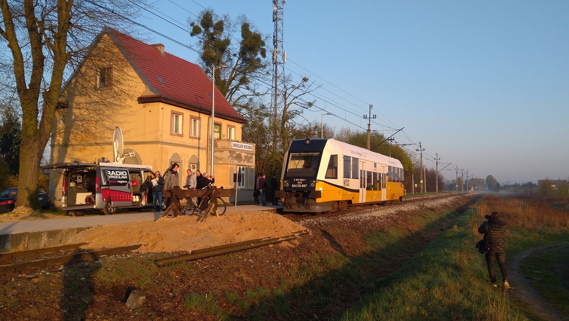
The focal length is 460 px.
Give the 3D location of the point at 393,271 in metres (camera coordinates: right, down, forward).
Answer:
(3.41, 3.46, 14.39)

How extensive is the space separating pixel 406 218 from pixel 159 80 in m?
17.5

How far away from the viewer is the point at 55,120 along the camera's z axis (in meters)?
29.0

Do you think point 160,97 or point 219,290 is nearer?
point 219,290

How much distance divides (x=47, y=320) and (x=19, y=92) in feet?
49.1

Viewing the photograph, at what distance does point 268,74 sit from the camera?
41032 millimetres

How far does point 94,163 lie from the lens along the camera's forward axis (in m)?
18.8

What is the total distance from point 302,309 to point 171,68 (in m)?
26.8

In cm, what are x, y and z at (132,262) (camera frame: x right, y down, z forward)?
(-283, 190, 867)

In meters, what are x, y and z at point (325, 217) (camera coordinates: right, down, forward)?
(1.70, 2.34, 18.95)

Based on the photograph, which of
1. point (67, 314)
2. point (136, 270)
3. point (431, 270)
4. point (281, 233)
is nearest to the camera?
point (67, 314)

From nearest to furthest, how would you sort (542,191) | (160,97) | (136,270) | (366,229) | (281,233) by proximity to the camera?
(136,270), (281,233), (366,229), (160,97), (542,191)

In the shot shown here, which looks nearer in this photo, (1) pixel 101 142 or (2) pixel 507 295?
(2) pixel 507 295

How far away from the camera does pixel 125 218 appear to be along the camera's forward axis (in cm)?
1622

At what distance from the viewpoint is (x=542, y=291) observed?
10.2 meters

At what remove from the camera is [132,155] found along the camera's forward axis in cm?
2401

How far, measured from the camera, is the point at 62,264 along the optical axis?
8508mm

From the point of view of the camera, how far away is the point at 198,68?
37.8 m

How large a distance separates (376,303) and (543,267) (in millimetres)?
7537

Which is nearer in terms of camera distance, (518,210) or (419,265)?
(419,265)

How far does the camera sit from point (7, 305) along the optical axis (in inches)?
237

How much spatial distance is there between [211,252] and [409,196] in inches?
2020

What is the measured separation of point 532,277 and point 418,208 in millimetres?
19299
